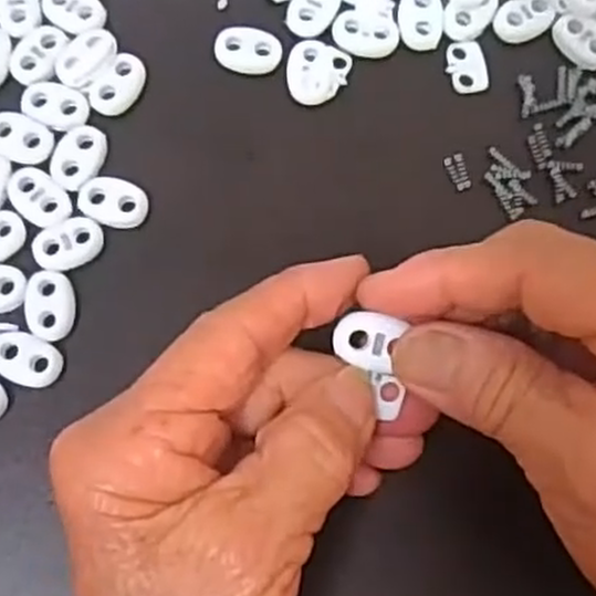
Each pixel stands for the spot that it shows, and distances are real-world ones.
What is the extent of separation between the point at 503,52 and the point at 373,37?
0.149 feet

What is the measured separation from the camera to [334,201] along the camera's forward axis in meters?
0.284

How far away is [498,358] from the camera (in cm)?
20.5

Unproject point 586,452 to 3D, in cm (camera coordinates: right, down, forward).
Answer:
(6.1, 3.3, 18.2)

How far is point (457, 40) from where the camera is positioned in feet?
0.965

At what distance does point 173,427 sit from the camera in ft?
0.591

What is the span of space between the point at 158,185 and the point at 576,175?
13.9 cm

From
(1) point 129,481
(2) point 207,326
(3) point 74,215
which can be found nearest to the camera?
(1) point 129,481

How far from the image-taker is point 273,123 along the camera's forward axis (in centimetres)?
28.6

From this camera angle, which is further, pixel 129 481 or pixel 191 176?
pixel 191 176

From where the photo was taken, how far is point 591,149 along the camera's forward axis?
28.7 cm

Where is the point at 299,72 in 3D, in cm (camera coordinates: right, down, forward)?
(0.0, -7.6, 28.6)

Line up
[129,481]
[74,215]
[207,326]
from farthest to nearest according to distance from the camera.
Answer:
[74,215] → [207,326] → [129,481]

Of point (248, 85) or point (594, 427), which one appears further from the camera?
point (248, 85)

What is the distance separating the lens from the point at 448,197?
283 millimetres

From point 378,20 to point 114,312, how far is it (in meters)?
0.134

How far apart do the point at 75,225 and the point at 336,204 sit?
0.281 ft

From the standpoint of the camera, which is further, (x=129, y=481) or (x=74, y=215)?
(x=74, y=215)

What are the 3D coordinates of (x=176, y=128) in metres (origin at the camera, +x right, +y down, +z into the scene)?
(-0.041, -0.057, 0.283)

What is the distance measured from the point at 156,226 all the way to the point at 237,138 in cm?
4.1

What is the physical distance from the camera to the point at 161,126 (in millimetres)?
282

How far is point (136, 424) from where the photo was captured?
0.179 meters

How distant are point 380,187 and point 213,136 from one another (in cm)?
5.8
